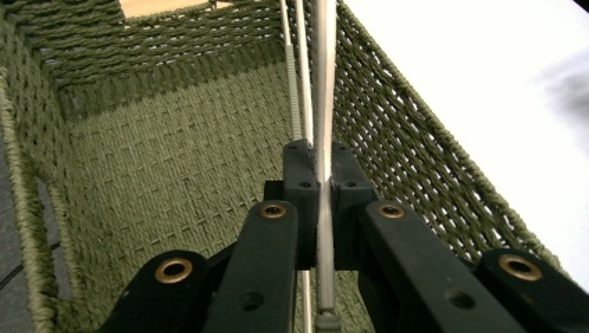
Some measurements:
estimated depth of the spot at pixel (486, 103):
42.0 centimeters
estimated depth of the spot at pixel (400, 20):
46.5 centimeters
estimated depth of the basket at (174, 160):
29.2 centimeters
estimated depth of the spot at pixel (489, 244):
21.7 centimeters
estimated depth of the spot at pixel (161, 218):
26.6 centimeters
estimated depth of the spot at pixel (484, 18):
51.1 centimeters
